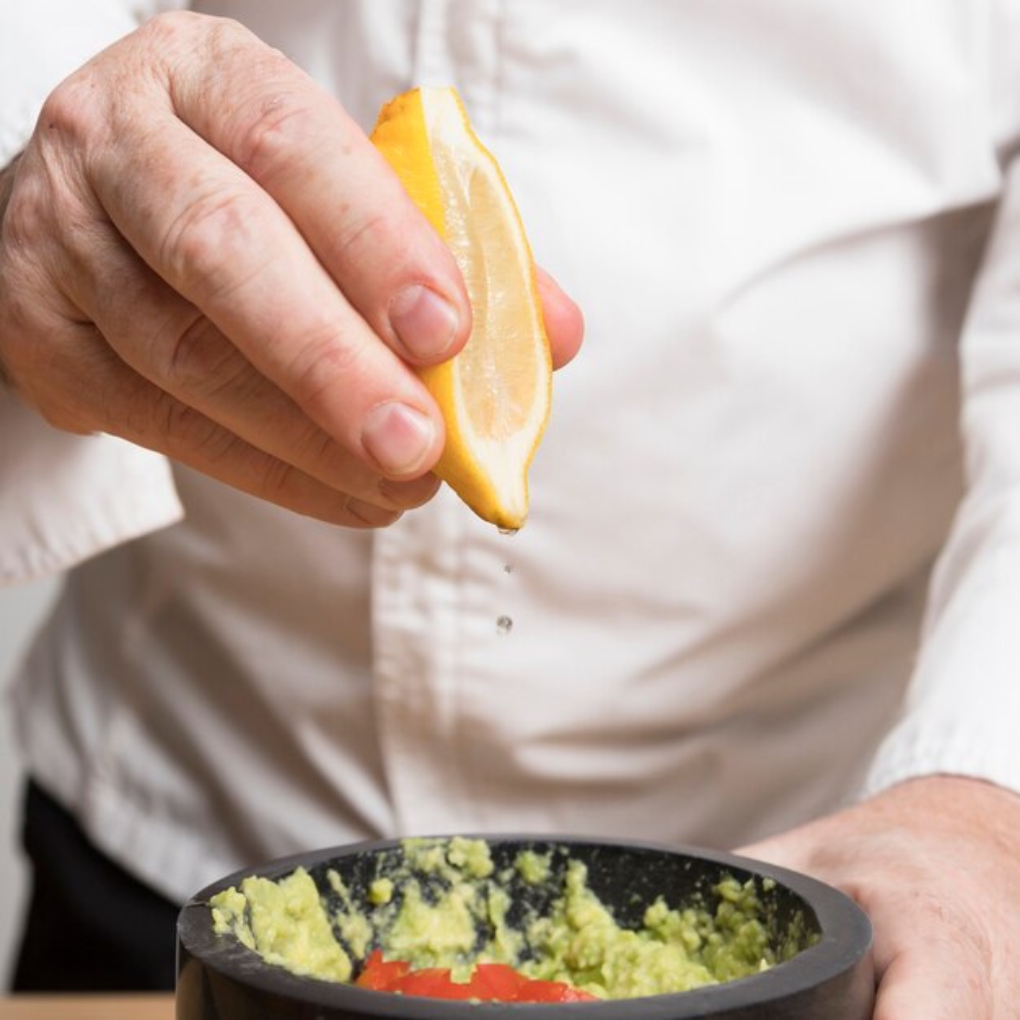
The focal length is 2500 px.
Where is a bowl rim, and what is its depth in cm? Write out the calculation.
Pixel: (691, 1004)
Opposite edges: (178, 940), (867, 940)
Span in the image = 867 - 178 = 689 px
True span ≈ 12.4 cm
Distance = focal length × true span / span in the image = 2500 × 12.4 / 689 = 45.0 cm
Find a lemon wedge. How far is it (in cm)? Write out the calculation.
Pixel: (499, 303)
Opposite edges: (437, 88), (515, 528)
Span in the image = √((515 - 437)² + (528 - 88)²) = 447 px
True span ≈ 8.9 cm
Distance = focal length × true span / span in the image = 2500 × 8.9 / 447 = 49.8 cm
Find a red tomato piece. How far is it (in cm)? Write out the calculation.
Pixel: (465, 989)
Opposite edges: (360, 973), (597, 998)
Span in the image = √((597 - 360)² + (998 - 973)²) = 238 px
True span ≈ 4.6 cm
Distance = focal length × true span / span in the image = 2500 × 4.6 / 238 = 48.3 cm
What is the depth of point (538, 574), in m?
0.688
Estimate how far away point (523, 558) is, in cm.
68.5
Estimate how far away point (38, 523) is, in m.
0.640
